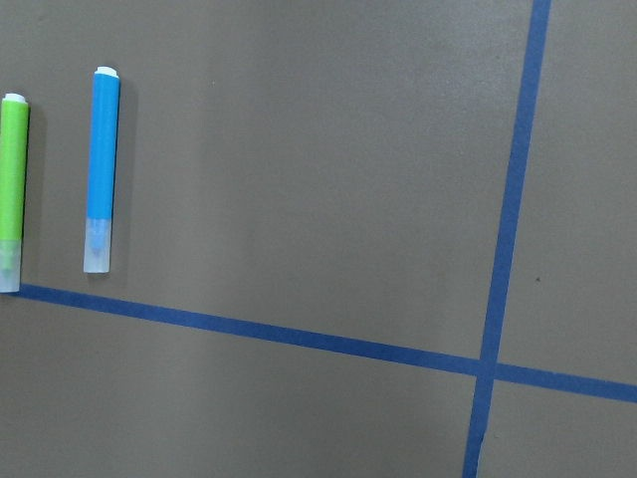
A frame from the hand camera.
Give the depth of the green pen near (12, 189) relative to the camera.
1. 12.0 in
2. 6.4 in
1. 12.0 in
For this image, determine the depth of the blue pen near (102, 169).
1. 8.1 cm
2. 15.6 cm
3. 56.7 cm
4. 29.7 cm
4. 29.7 cm
